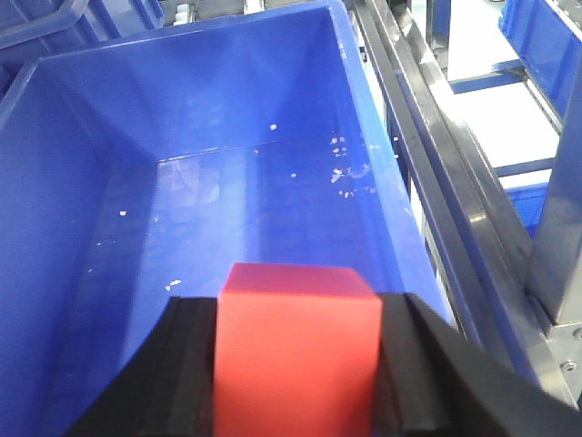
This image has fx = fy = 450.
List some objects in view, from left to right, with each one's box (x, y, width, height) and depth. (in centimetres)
1. blue plastic bin: [0, 1, 447, 436]; 60.4 cm
2. blue plastic bin: [500, 0, 82, 117]; 80.6 cm

